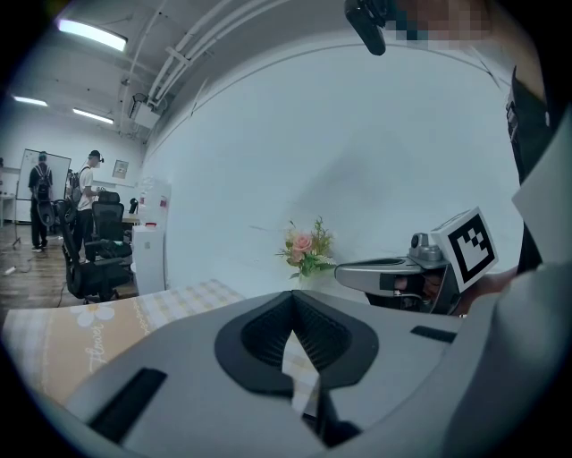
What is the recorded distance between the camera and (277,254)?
1.594 ft

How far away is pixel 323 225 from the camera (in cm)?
42.2

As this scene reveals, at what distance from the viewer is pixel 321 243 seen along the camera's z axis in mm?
311

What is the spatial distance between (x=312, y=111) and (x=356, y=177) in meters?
0.347

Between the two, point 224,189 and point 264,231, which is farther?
point 224,189

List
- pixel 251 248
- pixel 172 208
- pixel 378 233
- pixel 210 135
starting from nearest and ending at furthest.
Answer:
1. pixel 378 233
2. pixel 251 248
3. pixel 210 135
4. pixel 172 208

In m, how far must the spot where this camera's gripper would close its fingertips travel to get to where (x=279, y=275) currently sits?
0.395

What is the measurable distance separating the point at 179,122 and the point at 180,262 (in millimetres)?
1726

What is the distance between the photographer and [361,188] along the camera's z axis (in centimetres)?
37.6

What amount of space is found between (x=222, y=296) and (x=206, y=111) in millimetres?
1421

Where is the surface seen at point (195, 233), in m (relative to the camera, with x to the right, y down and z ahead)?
(-0.569, 0.059, 0.749)

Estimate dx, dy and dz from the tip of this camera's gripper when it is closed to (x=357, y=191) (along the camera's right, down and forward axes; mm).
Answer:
(211, -153, 271)

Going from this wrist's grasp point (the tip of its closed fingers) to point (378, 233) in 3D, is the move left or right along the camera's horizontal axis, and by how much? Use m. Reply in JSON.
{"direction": "right", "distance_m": 0.260}

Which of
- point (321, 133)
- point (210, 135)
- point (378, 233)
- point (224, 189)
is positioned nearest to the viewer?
point (378, 233)

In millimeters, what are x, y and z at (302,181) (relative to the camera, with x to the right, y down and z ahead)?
(56, -153, 462)

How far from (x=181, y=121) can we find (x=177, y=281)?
5.911 ft

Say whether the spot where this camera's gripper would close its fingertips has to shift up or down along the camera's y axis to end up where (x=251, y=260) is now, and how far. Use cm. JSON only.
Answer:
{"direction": "down", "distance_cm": 9.7}

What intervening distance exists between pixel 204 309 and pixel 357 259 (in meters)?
0.563

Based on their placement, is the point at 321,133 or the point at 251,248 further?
the point at 251,248

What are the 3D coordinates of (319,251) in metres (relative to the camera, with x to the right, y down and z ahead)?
(0.077, 0.064, 0.309)

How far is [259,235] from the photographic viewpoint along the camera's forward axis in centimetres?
52.7

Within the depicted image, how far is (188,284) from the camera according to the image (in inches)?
30.88

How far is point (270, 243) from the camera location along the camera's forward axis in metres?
0.503

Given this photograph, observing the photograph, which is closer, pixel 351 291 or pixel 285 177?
pixel 351 291

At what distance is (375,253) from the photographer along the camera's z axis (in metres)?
0.350

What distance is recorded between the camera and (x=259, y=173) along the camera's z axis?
54.8 centimetres

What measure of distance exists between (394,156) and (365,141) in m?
0.105
